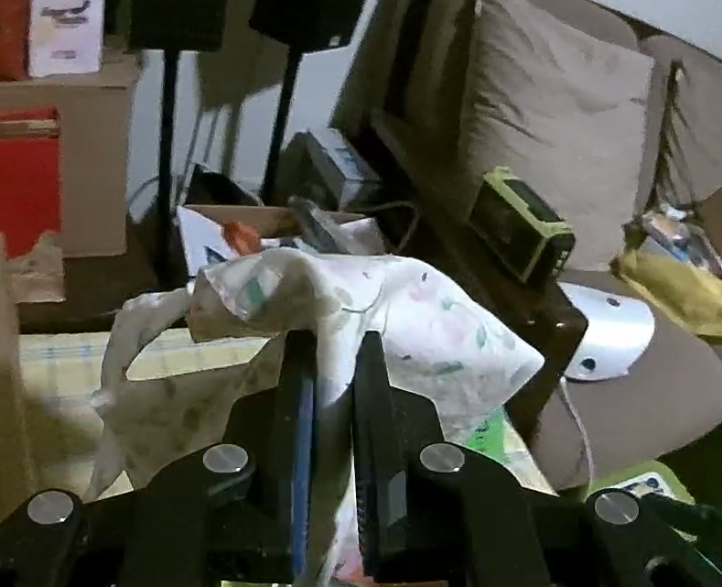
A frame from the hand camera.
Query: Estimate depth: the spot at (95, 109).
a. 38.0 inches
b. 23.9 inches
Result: b
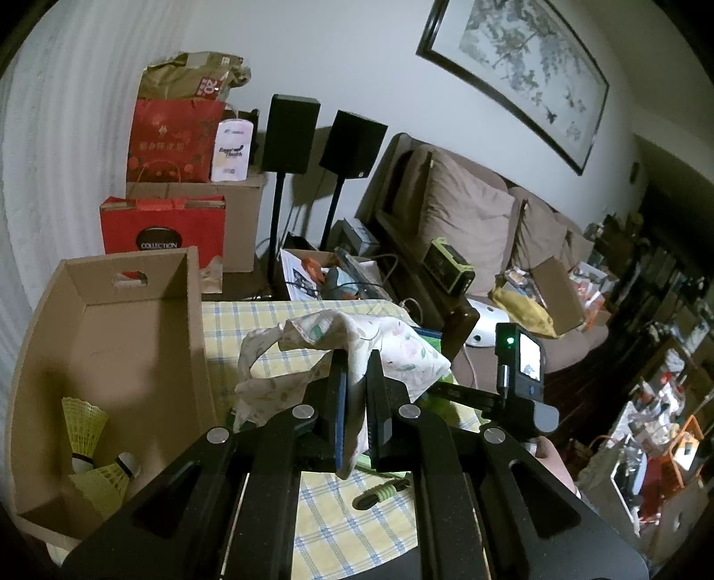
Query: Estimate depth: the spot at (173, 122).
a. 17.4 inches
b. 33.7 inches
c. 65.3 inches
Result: a
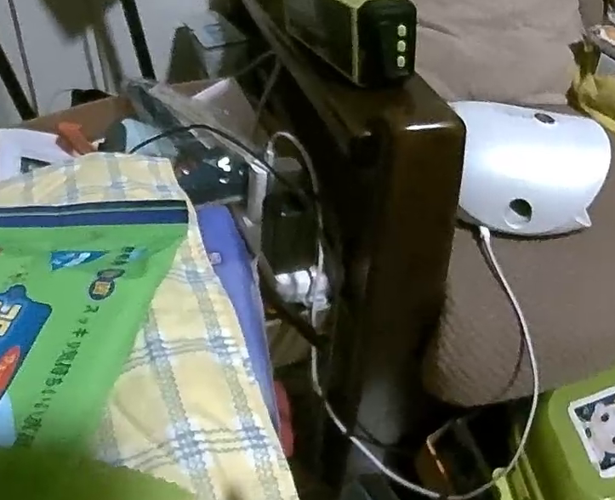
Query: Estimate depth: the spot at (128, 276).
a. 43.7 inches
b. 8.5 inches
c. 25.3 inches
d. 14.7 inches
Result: b
